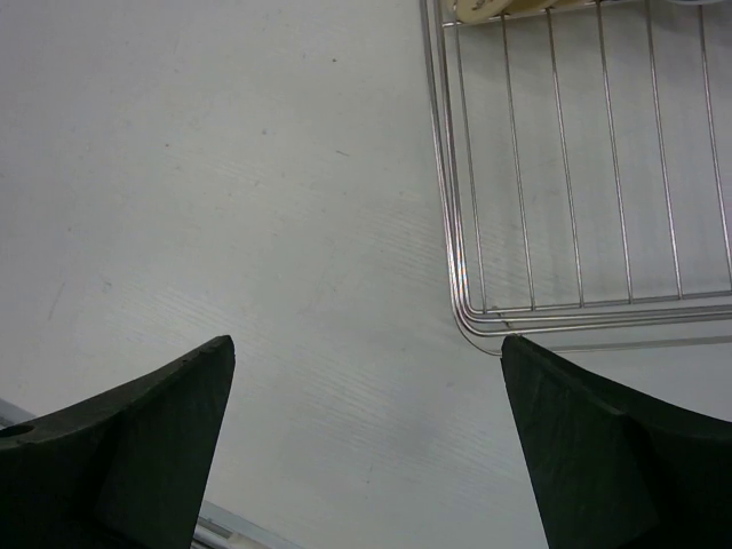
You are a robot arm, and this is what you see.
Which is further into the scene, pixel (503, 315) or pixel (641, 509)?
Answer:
pixel (503, 315)
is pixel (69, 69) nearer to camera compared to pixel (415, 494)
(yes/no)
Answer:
No
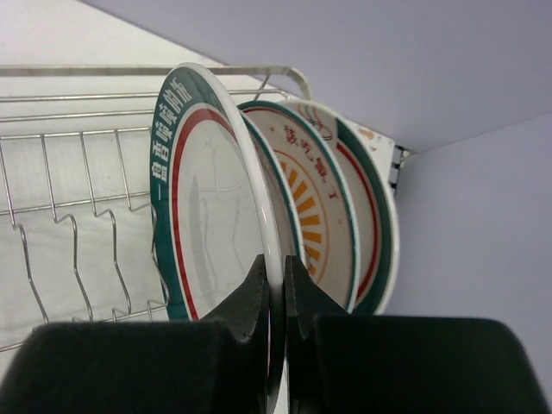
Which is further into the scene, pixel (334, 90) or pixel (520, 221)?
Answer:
pixel (334, 90)
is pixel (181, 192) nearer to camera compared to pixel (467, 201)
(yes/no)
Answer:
Yes
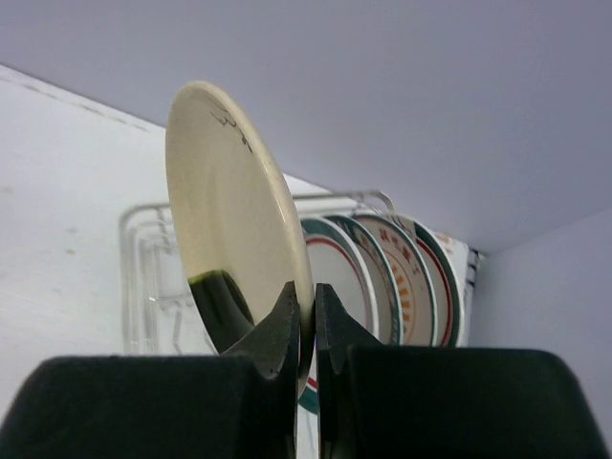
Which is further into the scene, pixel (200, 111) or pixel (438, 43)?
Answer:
pixel (438, 43)
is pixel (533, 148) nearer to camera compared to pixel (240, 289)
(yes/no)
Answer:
No
